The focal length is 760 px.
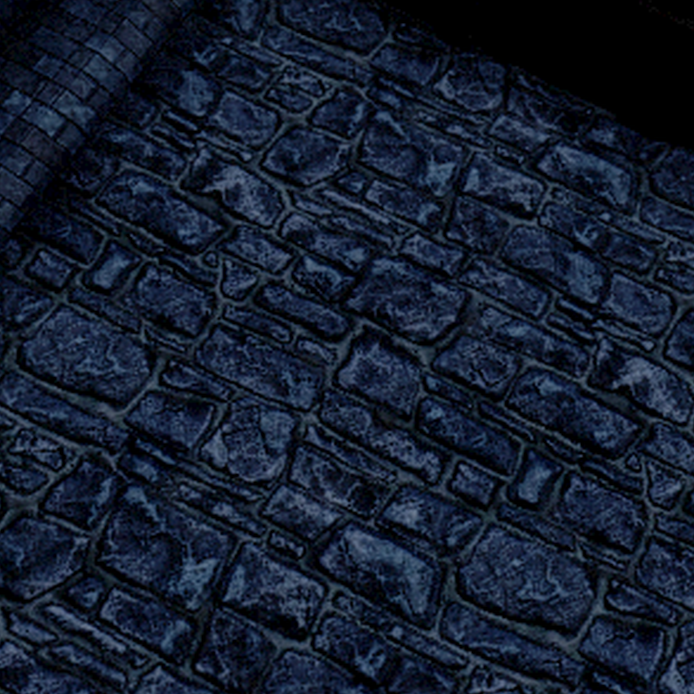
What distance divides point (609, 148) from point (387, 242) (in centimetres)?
206

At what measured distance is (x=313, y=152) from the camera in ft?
20.3

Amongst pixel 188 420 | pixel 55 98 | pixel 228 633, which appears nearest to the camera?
pixel 228 633

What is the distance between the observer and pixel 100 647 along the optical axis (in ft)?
17.8

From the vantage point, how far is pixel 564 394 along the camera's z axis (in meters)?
5.52

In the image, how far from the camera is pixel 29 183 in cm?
610

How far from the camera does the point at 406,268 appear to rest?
588 cm

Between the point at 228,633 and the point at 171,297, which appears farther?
the point at 171,297

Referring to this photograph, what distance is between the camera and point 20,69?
6.18 metres

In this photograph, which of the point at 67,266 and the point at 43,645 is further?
the point at 67,266

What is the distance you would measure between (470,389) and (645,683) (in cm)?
230

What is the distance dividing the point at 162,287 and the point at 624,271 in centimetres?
355

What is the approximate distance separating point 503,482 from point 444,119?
2.99 meters

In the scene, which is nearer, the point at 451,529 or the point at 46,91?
the point at 451,529

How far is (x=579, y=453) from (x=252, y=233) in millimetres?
3003

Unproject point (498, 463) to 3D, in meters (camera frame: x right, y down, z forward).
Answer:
(1.12, 0.82, 5.45)

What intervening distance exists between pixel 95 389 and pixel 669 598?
430 centimetres

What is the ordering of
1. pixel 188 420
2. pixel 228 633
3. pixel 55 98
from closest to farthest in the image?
pixel 228 633 → pixel 188 420 → pixel 55 98

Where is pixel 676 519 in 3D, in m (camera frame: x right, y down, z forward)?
(2.38, 1.24, 5.23)

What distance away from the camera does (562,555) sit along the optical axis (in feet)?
17.2

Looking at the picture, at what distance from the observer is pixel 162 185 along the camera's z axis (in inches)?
245

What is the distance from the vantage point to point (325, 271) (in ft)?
19.5

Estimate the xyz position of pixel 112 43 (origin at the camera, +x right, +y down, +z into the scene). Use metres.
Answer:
(-1.79, -2.42, 6.22)
